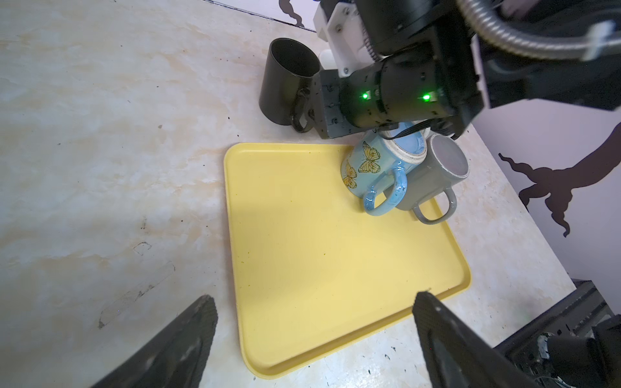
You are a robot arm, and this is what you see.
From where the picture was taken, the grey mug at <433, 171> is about 31.4 centimetres away.
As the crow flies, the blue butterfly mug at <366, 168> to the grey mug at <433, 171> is 9.6 centimetres.
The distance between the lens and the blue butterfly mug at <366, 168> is 32.2 centimetres.
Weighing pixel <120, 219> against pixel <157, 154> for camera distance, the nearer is pixel <120, 219>.
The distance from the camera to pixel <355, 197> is 36.9 centimetres.
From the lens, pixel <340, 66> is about 23.0 centimetres away.
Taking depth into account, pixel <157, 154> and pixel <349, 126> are 24.7 centimetres apart.
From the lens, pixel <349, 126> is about 24.3 centimetres away.
